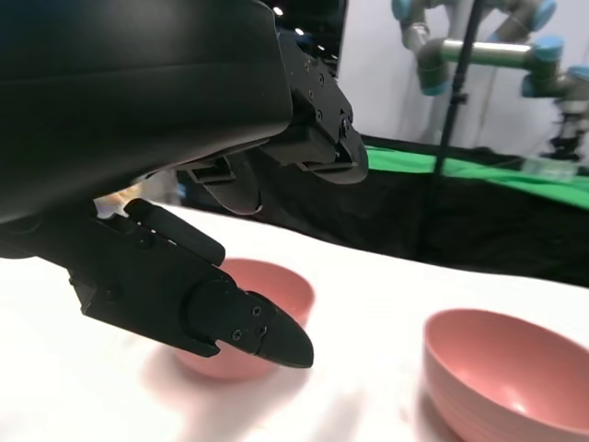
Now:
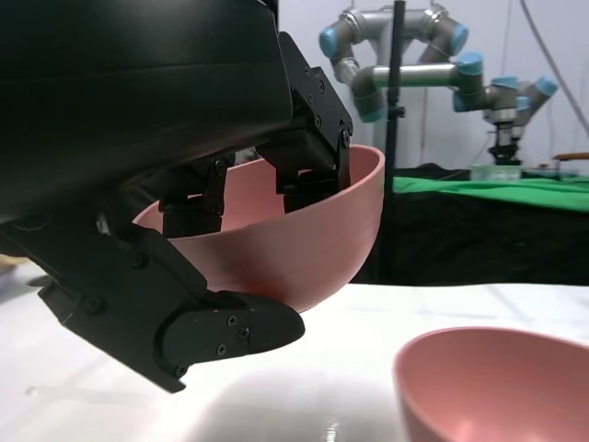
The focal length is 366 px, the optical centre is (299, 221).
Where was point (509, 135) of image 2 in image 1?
[575, 128]
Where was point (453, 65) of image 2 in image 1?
[529, 47]
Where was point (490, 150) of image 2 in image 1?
[550, 141]
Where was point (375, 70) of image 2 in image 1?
[444, 42]
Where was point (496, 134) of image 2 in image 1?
[561, 125]
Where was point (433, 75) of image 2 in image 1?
[507, 56]
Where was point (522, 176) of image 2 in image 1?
[577, 173]
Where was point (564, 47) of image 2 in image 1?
out of view
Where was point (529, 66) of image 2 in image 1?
out of view
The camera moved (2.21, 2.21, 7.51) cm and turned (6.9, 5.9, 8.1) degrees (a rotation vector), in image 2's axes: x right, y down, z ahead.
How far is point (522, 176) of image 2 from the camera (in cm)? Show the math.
In image 1: (577, 173)
Lens distortion: small
With the camera's turn undone = (577, 173) rotated by (-6.9, -5.9, -8.1) degrees = (513, 186)
Disparity in y = 186 - 176 = 10 px
Pixels from centre = 186 - 221 = -35 px
Depth = (focal length × move down - pixels from centre × move ahead) / disparity = (366 × 2.21 - (-35) × 7.51) / 10 = (808.86 - (-262.85)) / 10 = 1071.71 / 10 = 107.2 cm
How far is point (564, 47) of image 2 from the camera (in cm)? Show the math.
In image 1: out of view, so can't triangulate
Depth by eye ≈ 181.8 cm
